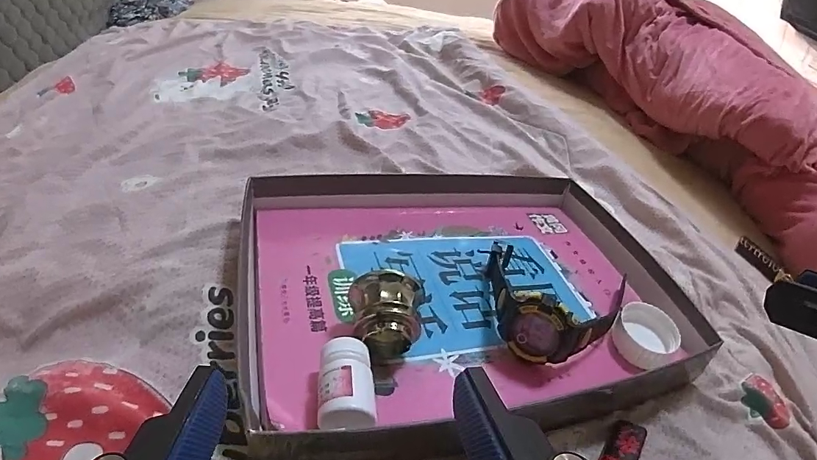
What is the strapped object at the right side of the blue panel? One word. Watch
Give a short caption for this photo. A gripper reaches toward a shallow box of small objects on a strawberry-print bed cover.
How wide do my fingers need to spread to hold the small white bottle near (346, 387), in cm? Leave out the unit. 2.6
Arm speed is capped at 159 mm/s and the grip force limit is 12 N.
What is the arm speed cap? 159 mm/s
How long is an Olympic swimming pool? 50 metres
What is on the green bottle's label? The bottle is white, not green.
